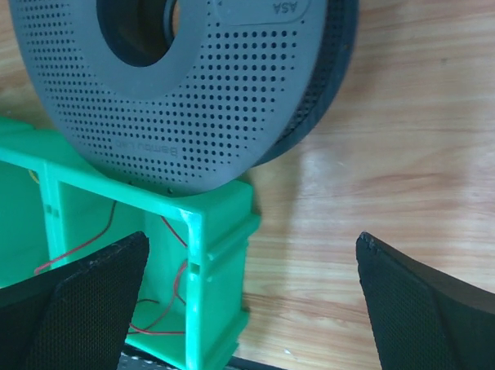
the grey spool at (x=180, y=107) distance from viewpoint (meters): 0.18
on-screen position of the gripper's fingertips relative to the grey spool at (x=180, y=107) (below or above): below
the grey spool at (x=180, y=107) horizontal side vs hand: left
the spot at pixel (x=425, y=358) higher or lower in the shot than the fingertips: lower
